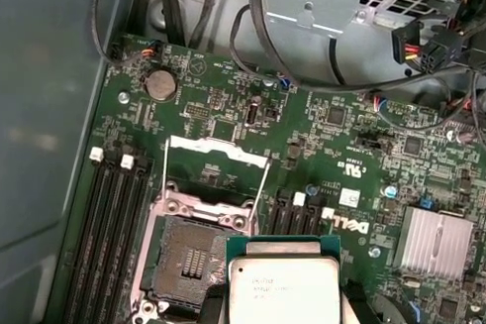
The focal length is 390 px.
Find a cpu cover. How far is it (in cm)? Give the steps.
Location: (217, 147)
Opposite edges: (183, 300), (221, 140)
Apparent size = √((221 − 183)² + (300 − 140)²) = 164 px
Physical size ≈ 11.3 cm
Depth = focal length × physical size ÷ apparent size = 390 × 11.3 ÷ 164 = 26.9 cm
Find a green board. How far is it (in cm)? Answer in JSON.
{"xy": [334, 147], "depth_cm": 27.5}
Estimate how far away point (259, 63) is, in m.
0.29
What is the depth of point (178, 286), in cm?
26.7
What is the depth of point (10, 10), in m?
0.16
